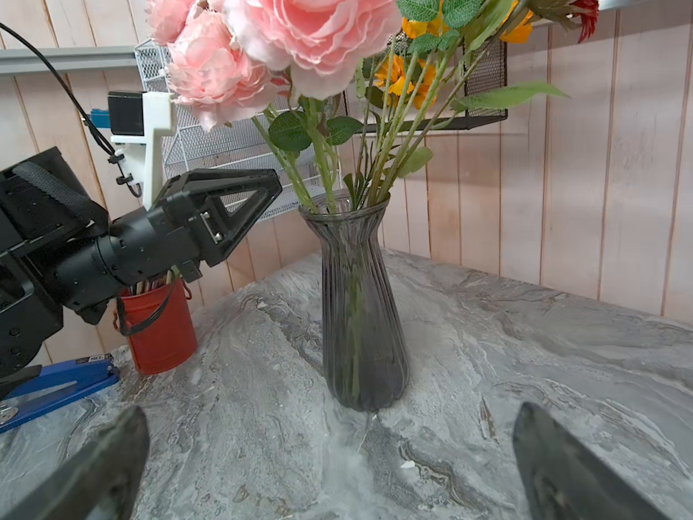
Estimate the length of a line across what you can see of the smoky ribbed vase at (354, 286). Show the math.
True span ~ 20.6 cm
Edges: (344, 211), (371, 410)
Span in the image = sqrt((371 - 344)**2 + (410 - 211)**2) = 201 px
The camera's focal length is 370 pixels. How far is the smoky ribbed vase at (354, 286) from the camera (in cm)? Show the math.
Depth = focal length * true span / span in the image = 370 * 20.6 / 201 = 37.9 cm
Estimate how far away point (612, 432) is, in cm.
34.5
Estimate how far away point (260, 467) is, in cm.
36.8
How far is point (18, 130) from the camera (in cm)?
56.0
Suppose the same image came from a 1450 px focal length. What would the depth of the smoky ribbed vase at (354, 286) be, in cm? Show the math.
Depth = focal length * true span / span in the image = 1450 * 20.6 / 201 = 148.6 cm
